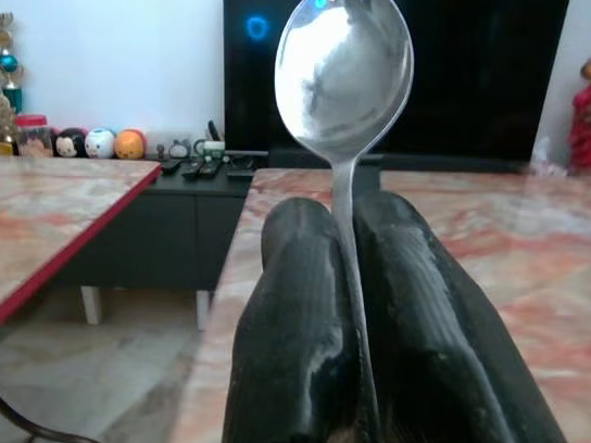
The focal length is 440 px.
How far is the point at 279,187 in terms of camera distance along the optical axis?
812mm

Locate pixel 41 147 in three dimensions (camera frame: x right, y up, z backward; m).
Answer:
(-0.860, 0.252, -1.474)

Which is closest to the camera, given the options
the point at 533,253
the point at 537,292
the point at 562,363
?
the point at 562,363

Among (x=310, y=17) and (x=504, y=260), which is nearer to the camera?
(x=310, y=17)

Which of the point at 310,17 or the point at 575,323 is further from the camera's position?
the point at 575,323

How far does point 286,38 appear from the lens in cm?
12.4

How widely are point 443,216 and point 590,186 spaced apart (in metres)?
0.427

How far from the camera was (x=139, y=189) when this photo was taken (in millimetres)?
832

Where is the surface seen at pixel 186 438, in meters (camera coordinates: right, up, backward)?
(-0.069, -0.138, -0.278)

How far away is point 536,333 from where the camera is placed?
39.6cm

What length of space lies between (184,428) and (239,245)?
276 mm

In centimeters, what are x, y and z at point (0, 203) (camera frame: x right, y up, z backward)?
(-46.2, 2.8, -67.9)

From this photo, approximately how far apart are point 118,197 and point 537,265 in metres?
0.623

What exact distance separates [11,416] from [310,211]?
116.8 cm

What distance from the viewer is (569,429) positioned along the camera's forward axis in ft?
0.965

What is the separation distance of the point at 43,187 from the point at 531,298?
77.1 cm

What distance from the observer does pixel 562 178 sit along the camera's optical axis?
0.938 meters

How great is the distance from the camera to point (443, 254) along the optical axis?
75 millimetres

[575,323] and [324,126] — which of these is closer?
[324,126]

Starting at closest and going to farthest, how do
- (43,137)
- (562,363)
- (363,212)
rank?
(363,212) → (562,363) → (43,137)

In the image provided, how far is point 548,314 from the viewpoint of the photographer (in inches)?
16.76

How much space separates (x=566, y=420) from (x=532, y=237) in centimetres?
35.8

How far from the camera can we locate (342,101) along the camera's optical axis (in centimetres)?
11.9
